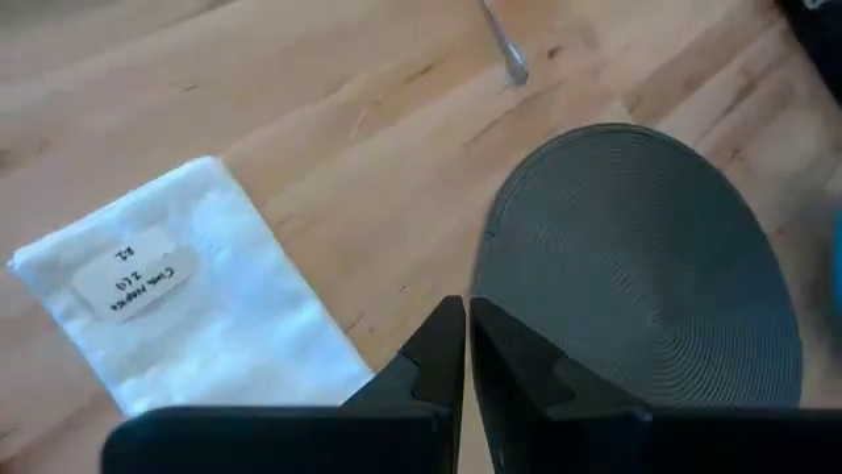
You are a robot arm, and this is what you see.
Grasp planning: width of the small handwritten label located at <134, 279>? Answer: ~3.7 cm.
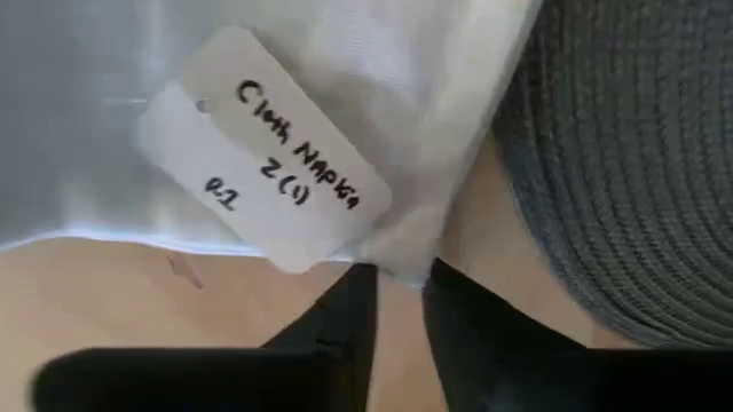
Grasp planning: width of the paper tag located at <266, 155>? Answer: ~3.7 cm.
